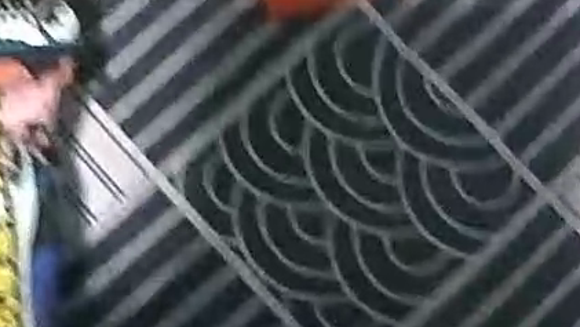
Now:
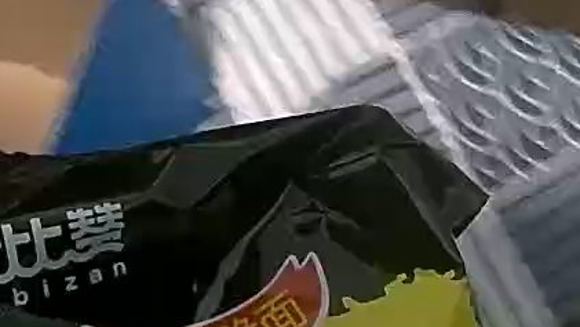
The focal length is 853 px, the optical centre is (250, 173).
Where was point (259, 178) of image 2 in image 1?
moved
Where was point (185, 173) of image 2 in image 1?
moved
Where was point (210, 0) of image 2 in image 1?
out of view
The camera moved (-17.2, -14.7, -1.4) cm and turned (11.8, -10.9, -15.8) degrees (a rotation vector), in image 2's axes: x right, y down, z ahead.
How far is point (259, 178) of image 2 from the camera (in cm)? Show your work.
Same point in image 1: it moved, so can't triangulate
Estimated depth: about 9.4 cm
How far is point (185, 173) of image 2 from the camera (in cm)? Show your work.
Same point in image 1: it moved, so can't triangulate
Estimated depth: about 9.3 cm
